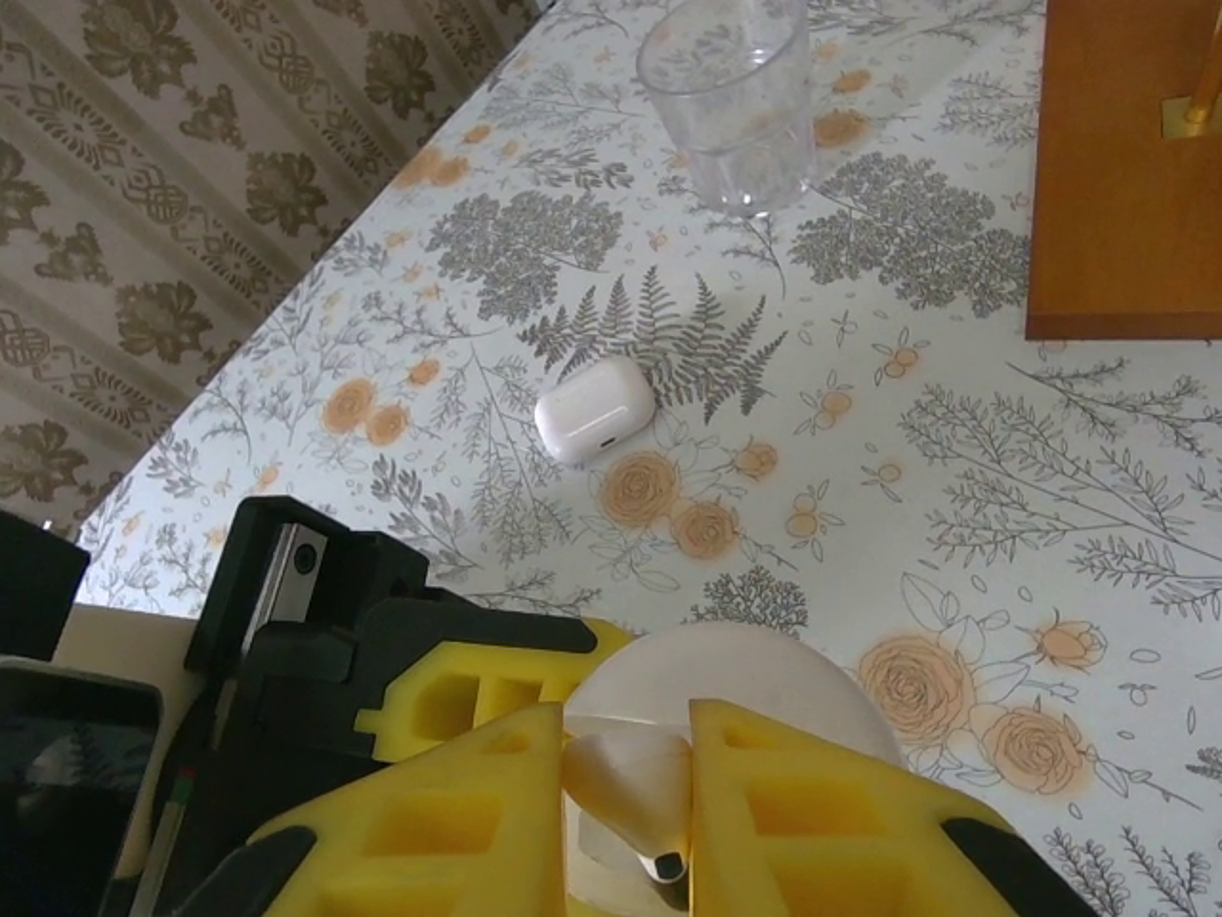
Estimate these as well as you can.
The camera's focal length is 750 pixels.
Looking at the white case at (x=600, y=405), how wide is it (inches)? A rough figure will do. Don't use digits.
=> Two inches
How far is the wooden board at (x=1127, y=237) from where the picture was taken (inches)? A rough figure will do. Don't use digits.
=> Twelve inches
